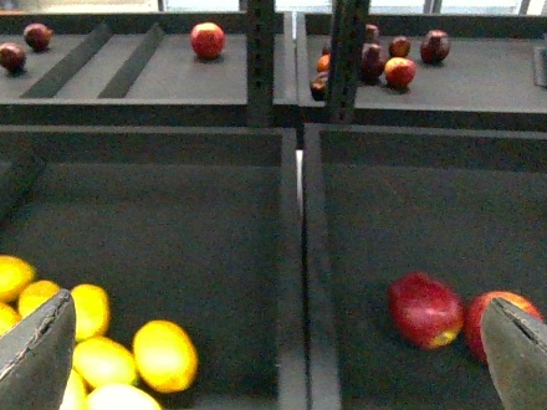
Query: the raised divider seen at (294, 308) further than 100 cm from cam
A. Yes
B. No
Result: B. No
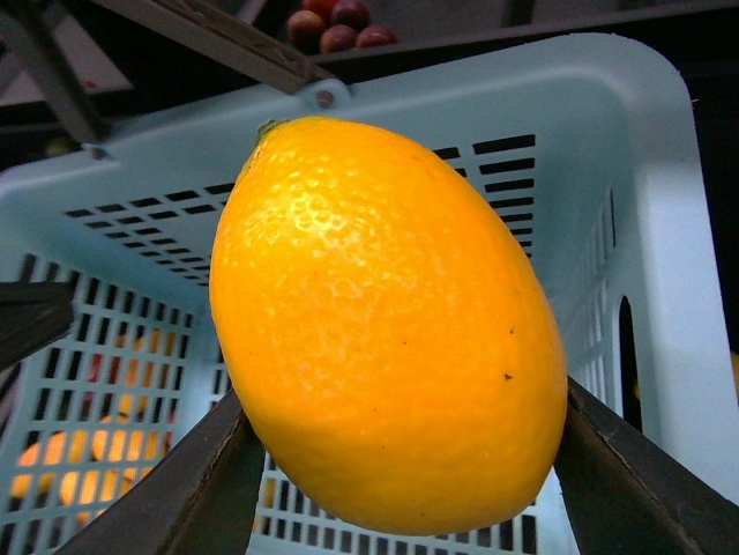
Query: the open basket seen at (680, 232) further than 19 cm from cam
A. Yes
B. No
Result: B. No
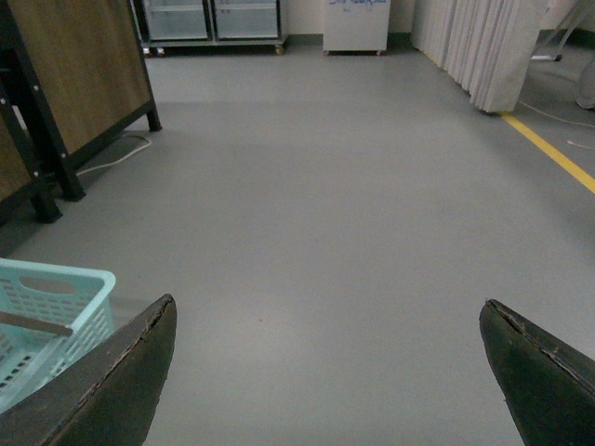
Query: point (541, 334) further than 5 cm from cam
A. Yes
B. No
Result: A. Yes
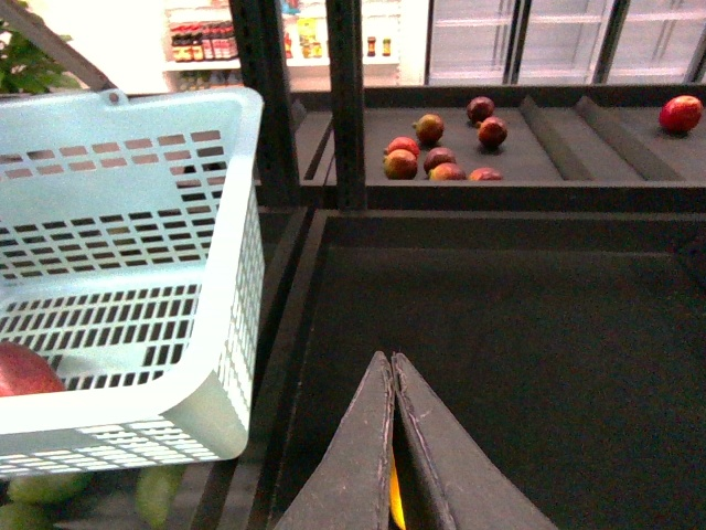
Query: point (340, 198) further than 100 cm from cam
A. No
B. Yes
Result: A. No
